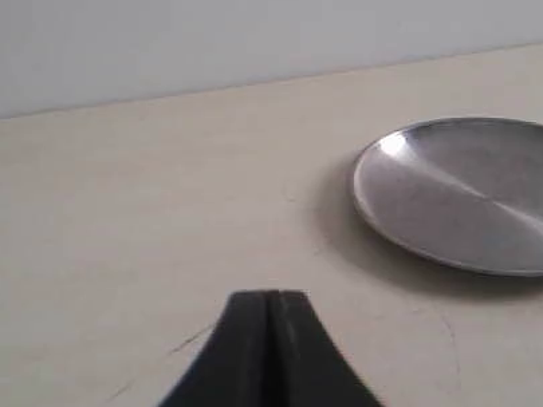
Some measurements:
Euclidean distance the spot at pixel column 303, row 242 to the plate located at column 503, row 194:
0.151 m.
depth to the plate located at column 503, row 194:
0.479 m.
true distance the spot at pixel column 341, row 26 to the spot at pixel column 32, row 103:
0.323 m.
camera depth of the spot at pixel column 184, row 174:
0.543 m.
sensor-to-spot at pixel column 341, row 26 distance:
0.666 m.
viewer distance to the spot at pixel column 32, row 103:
0.663 m.
